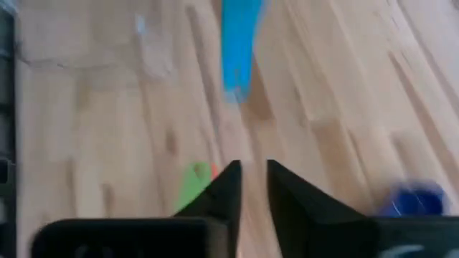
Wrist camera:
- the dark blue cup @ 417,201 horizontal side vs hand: right
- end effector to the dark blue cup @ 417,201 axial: 4.9 in
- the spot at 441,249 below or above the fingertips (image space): below
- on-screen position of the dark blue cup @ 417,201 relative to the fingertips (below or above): below
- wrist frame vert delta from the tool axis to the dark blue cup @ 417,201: 4.6 in down
